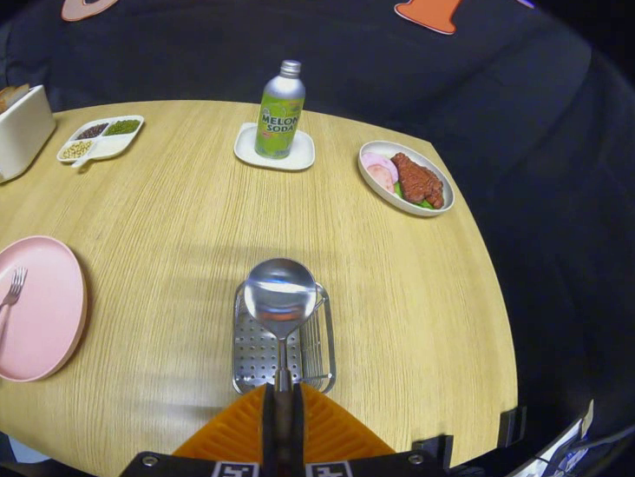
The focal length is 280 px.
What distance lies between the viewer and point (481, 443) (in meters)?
0.257

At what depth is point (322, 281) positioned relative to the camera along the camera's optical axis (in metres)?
0.346

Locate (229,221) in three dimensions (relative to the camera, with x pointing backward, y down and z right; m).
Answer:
(-0.367, -0.029, -0.117)

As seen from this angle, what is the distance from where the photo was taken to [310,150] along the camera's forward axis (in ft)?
1.619

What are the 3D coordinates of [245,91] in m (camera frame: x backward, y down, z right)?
(-0.630, -0.443, -0.168)

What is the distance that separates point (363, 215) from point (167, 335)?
331mm

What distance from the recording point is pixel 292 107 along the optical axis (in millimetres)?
367

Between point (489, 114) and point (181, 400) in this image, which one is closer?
point (181, 400)

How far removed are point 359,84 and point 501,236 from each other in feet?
1.894

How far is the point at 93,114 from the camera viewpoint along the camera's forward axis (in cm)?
46.6

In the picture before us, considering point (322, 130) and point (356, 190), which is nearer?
point (356, 190)

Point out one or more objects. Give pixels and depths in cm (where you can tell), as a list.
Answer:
- table (173, 208): 35.8 cm
- pink plate (48, 313): 21.1 cm
- white toaster (9, 135)
- metal spoon (280, 295): 15.6 cm
- wire cutlery holder (315, 349)
- green soda bottle (279, 113): 37.0 cm

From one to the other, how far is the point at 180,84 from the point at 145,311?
0.681m

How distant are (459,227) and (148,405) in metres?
0.573

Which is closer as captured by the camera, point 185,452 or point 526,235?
point 185,452

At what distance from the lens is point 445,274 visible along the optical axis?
41.3 centimetres

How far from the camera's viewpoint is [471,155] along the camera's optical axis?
74.7 centimetres

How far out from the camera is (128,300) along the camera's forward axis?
0.868ft
